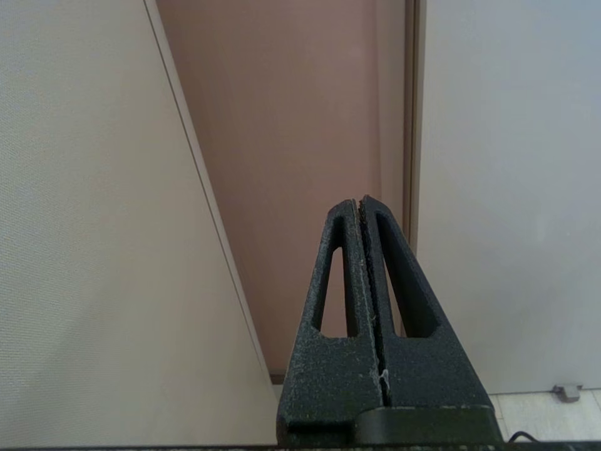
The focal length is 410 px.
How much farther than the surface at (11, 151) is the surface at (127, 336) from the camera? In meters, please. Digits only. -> 0.092
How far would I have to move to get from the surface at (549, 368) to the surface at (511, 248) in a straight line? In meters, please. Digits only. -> 0.325
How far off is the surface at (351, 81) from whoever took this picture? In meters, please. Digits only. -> 0.551
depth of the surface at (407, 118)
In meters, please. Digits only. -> 0.543
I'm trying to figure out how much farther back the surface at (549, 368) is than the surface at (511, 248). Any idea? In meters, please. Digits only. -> 0.150
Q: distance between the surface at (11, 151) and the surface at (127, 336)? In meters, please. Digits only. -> 0.167
